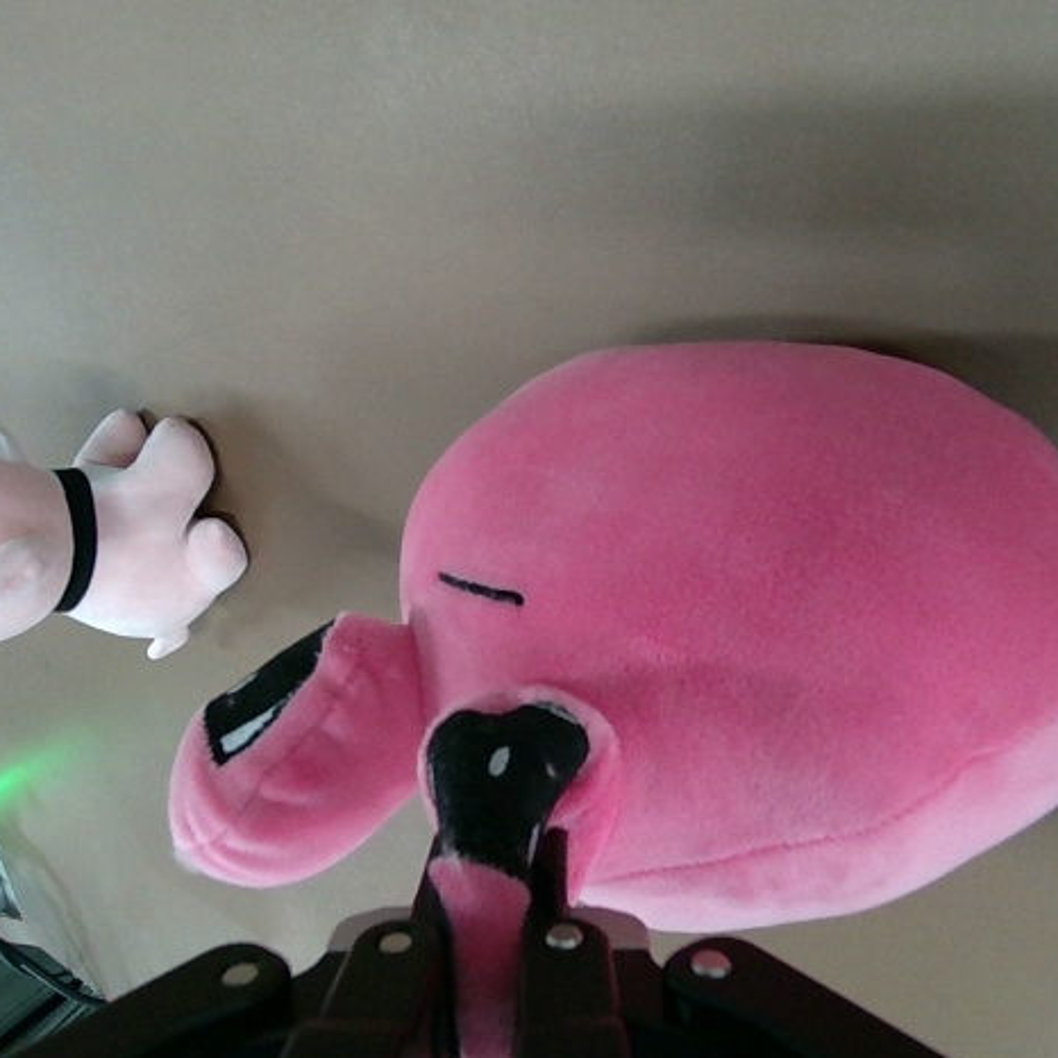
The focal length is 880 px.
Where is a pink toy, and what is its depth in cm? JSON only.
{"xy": [768, 618], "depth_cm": 18.0}
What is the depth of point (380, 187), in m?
0.34
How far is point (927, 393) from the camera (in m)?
0.21
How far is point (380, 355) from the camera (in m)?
0.38
